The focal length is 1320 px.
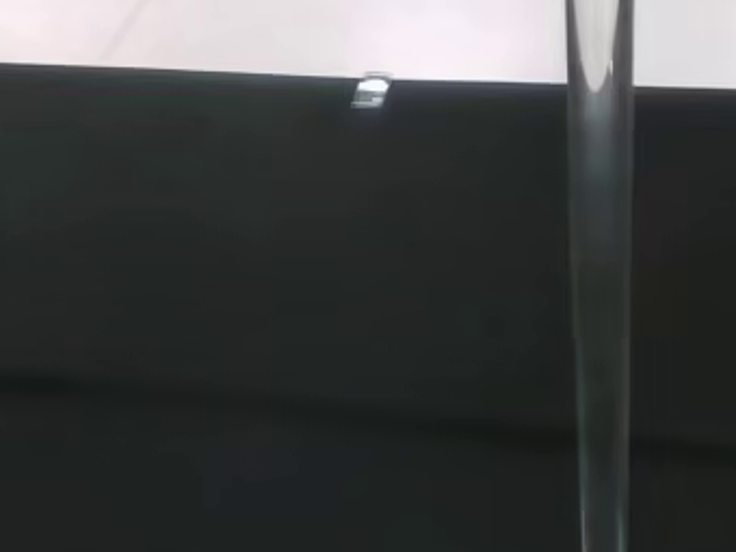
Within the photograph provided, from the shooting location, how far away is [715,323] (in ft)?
2.298

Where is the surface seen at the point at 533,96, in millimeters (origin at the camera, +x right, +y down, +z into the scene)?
(112, -122, 899)

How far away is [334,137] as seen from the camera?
2.859 ft

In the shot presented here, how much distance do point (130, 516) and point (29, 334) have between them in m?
0.155

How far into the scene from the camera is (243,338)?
71.0 cm

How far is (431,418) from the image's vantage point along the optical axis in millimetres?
653

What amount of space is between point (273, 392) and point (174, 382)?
0.054 metres

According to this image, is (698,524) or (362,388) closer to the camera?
(698,524)

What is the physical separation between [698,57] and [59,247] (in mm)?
1094

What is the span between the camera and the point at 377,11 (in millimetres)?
2164

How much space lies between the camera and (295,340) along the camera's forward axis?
27.80 inches

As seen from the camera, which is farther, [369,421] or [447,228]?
[447,228]

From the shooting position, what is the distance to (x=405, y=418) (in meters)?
0.654

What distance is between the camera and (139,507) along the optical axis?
616 millimetres

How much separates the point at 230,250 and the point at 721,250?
0.281 meters

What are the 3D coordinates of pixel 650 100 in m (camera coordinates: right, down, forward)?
(0.187, -0.116, 0.885)

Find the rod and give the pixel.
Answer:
(600, 325)

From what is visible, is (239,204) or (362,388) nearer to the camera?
(362,388)
